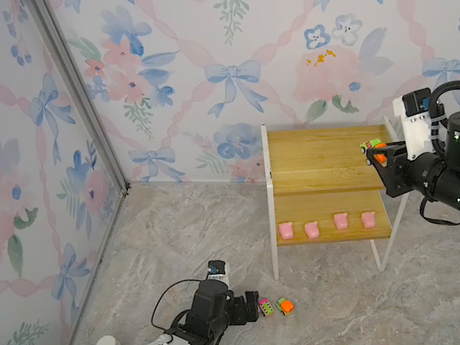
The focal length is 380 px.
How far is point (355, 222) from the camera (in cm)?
91.4
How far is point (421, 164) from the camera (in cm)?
53.3
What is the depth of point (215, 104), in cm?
104.3
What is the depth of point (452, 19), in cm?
87.2
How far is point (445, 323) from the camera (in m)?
0.935
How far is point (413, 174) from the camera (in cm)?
54.1
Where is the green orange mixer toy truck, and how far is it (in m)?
(286, 306), 0.933 m
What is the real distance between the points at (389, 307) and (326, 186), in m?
0.392
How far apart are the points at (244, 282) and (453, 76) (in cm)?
76.3
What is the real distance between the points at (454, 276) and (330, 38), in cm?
68.7
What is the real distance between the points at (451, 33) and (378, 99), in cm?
22.1
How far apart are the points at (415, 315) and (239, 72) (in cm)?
75.9
